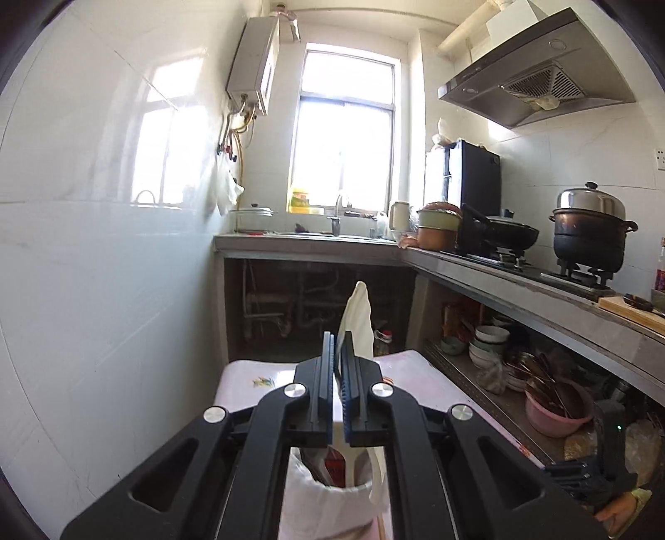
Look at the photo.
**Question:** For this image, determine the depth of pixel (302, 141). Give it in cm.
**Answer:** 173.1 centimetres

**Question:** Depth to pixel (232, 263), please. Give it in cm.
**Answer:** 139.3 centimetres

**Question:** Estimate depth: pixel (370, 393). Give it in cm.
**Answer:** 7.8 centimetres

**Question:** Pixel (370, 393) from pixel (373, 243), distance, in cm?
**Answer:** 121.9 centimetres

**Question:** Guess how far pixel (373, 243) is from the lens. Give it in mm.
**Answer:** 1261 millimetres

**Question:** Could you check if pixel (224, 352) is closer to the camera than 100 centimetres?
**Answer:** Nope

